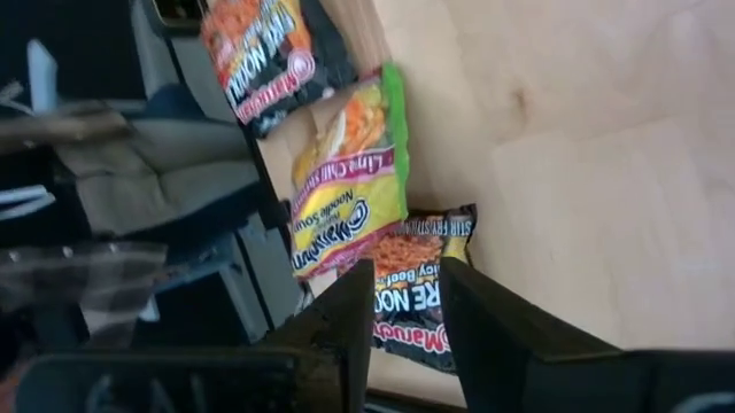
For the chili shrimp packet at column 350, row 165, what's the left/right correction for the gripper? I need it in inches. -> 0.9 inches to the left.
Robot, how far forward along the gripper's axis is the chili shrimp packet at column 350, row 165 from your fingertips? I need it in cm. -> 13.3 centimetres.
